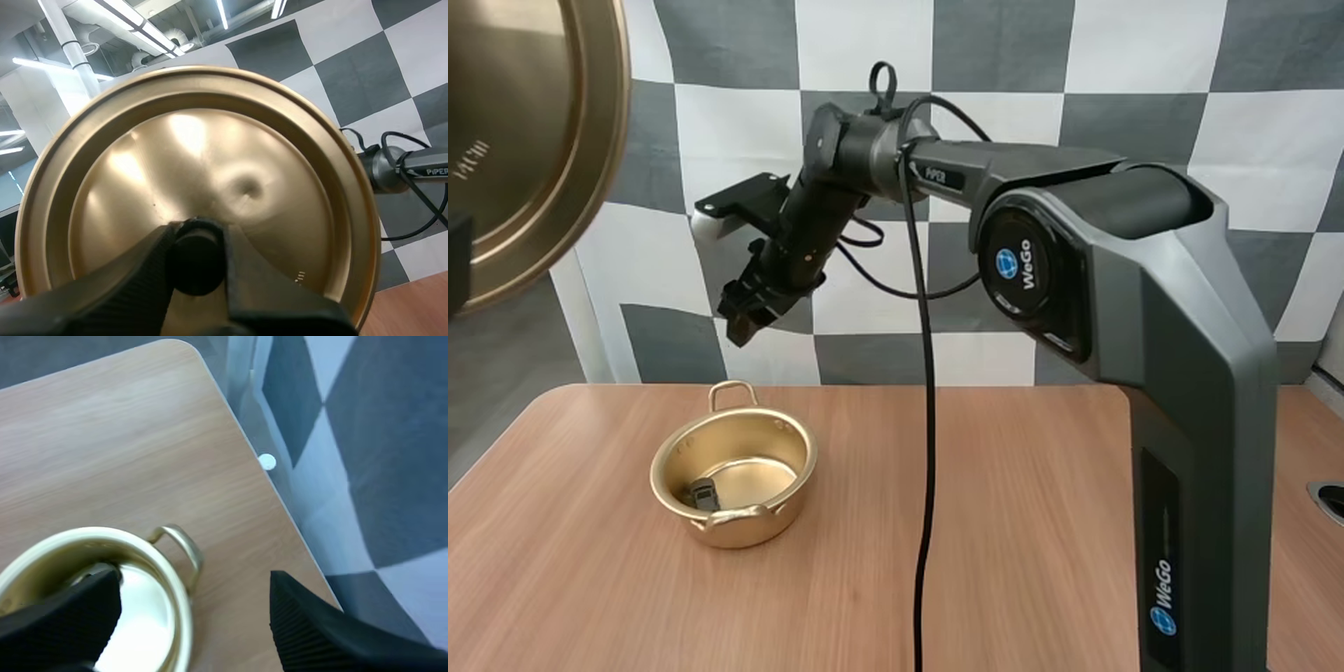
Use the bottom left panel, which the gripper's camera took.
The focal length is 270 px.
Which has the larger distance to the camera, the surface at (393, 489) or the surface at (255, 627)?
the surface at (255, 627)
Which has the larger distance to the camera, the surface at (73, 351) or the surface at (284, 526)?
the surface at (73, 351)
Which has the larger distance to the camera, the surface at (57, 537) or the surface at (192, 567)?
the surface at (192, 567)
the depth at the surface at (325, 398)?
248mm
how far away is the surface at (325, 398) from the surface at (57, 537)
264mm
